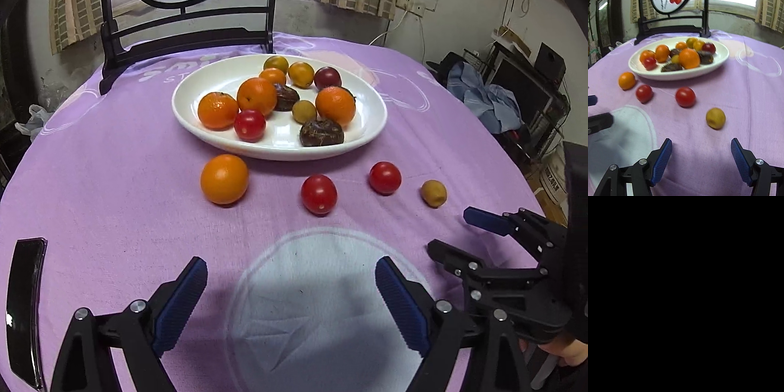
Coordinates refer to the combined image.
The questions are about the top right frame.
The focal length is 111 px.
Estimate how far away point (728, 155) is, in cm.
12.6
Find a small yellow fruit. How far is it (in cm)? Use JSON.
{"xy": [715, 118], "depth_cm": 13.6}
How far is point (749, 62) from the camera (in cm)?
26.3
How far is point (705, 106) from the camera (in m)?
0.173
